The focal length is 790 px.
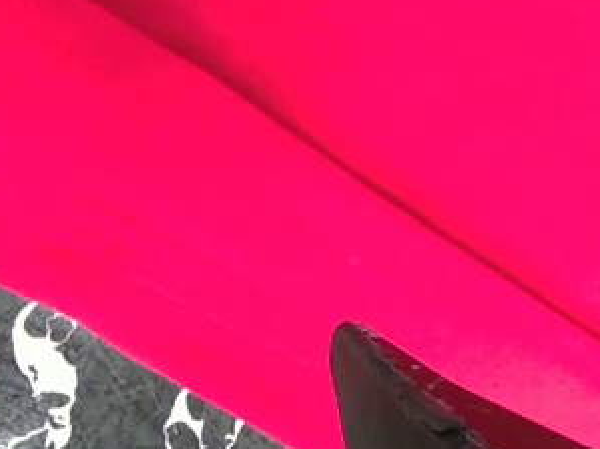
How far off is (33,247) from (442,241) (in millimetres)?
114

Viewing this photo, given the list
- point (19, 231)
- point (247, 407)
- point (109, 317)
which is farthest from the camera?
point (247, 407)

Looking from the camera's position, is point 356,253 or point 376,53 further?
point 356,253

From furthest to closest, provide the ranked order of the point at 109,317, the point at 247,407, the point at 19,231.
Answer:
the point at 247,407 > the point at 109,317 > the point at 19,231

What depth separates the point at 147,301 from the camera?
0.711 feet

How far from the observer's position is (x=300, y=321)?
0.231 metres

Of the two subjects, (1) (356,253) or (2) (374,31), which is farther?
(1) (356,253)

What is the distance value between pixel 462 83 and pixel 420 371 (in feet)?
0.365

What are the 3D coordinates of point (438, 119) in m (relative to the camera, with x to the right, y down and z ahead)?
(0.035, -0.027, 0.214)

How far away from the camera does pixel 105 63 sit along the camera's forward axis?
7.03 inches

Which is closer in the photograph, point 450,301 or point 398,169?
point 398,169

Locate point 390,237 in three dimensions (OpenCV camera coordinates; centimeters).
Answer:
(2.4, 0.4, 22.4)

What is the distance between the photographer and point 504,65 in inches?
8.31

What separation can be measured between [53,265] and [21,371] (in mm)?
40

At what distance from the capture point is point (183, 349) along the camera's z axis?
0.225 m

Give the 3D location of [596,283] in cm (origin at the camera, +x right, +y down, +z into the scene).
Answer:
(8.6, 1.8, 24.7)

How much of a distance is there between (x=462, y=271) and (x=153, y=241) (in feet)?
0.299

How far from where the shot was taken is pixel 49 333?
0.715 feet

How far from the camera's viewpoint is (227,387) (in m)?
0.233

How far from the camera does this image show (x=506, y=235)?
234 mm

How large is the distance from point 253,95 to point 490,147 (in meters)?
0.066

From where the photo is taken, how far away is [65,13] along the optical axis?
17.1cm

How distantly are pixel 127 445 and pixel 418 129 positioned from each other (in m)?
0.130
